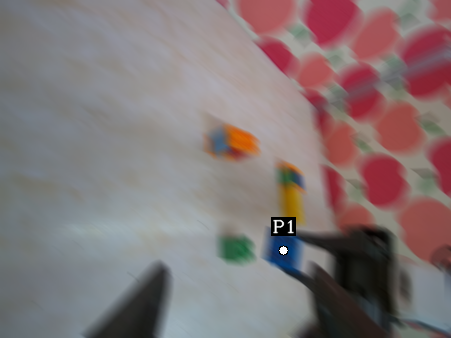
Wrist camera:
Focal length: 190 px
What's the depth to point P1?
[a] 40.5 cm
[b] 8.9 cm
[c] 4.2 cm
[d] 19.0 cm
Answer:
d
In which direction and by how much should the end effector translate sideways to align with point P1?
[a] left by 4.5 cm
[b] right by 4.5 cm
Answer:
b
